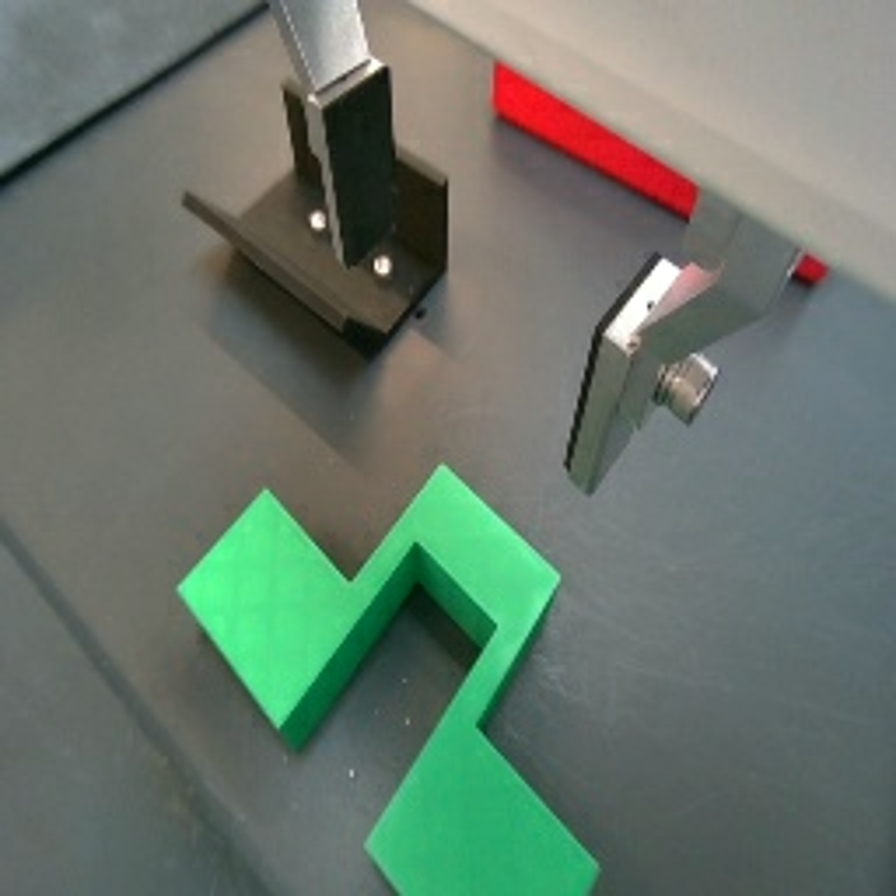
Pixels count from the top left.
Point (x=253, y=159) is 0.000 metres above the table.
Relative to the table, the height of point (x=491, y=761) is 0.030 metres.
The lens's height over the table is 0.226 metres.
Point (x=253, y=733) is 0.000 metres above the table.
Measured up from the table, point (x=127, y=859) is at 0.026 metres.
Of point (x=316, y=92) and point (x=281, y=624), point (x=281, y=624) is lower.
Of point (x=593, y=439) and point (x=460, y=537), point (x=593, y=439) is higher.
